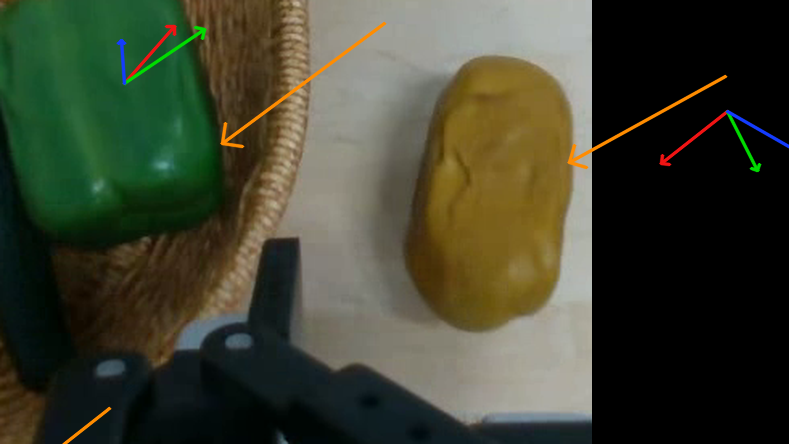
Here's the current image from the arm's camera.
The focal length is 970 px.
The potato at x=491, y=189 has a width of 0.050 m.
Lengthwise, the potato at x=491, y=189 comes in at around 0.092 m.
